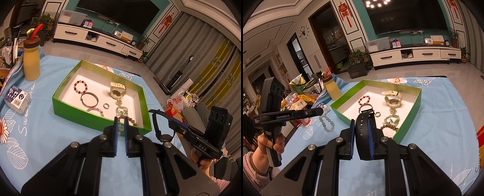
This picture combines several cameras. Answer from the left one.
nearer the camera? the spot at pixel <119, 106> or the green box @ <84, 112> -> the green box @ <84, 112>
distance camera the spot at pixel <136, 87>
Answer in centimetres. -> 39.0 centimetres
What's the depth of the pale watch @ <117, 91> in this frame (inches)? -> 13.6 inches
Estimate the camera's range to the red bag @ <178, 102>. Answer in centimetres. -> 104.4 centimetres
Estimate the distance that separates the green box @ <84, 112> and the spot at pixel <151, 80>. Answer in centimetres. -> 207.0 centimetres
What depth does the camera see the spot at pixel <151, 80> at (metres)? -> 2.052 metres
